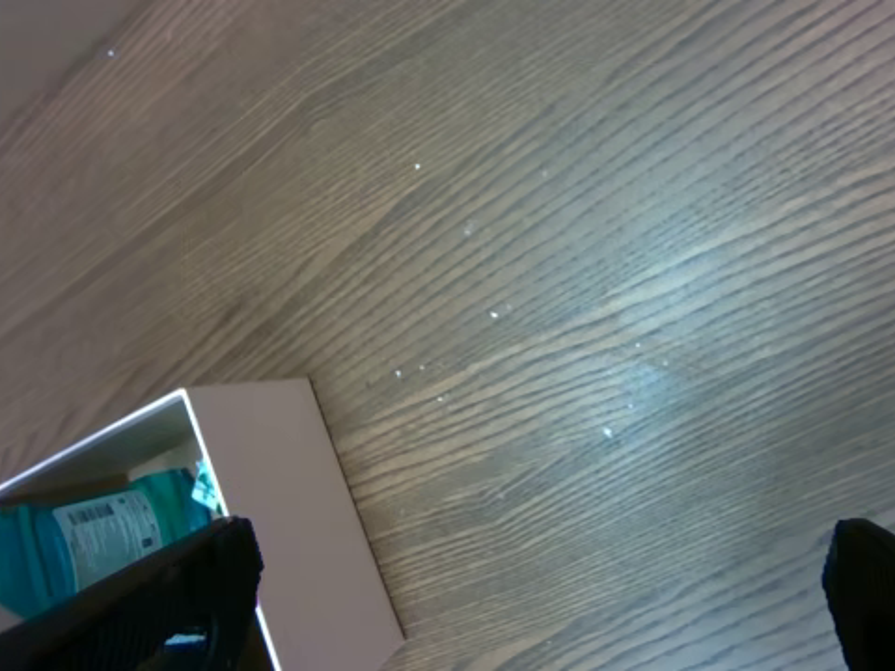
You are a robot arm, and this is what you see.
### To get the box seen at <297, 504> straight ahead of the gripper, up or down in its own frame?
For pointing at the box seen at <297, 504>, the required vertical shift in the gripper frame is down.

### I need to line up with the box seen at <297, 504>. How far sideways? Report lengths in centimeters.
My estimate is 13.9cm to the left.

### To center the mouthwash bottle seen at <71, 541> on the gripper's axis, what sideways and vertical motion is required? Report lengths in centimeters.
It's 26.9cm to the left and 18.3cm down in the gripper's frame.

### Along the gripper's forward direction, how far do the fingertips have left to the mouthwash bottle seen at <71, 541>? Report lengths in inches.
7.5in more.

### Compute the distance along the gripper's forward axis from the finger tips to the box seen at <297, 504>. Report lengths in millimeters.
Estimated 206mm.

